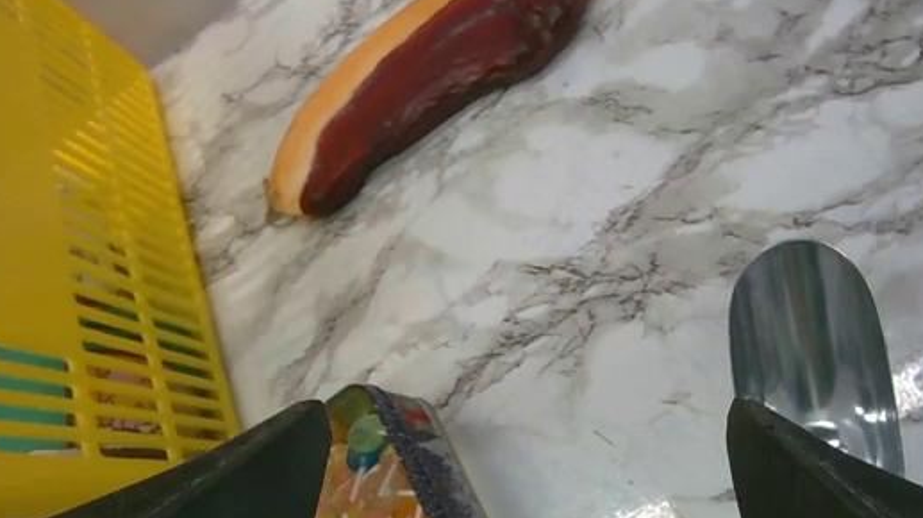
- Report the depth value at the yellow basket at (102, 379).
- Estimated at 35.4 cm.
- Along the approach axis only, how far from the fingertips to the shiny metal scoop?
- That'd be 10.4 cm.
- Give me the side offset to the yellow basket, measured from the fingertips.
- Estimate: 22.3 cm to the left.
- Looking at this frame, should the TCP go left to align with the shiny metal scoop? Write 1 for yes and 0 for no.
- 0
